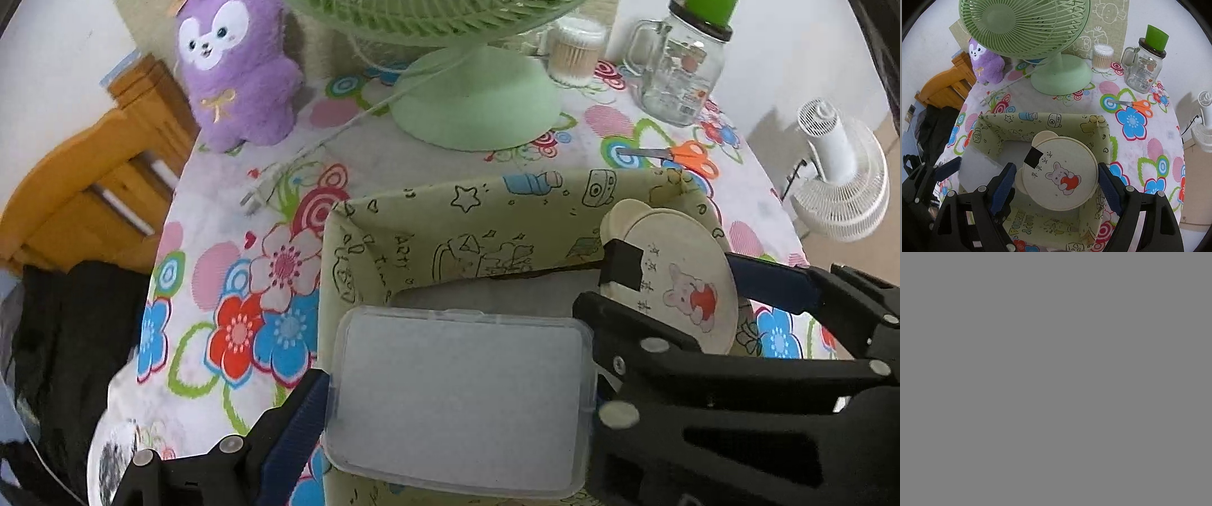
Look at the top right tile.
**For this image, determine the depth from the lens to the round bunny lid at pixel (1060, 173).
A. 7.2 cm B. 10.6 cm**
B

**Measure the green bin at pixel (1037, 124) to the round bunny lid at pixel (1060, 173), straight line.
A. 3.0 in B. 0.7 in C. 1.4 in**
A

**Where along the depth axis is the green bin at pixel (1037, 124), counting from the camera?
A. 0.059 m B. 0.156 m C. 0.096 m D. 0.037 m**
B

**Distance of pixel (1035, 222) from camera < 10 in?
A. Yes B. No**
A

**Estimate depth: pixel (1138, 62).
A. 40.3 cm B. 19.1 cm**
B

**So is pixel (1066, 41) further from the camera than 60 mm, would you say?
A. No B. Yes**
B

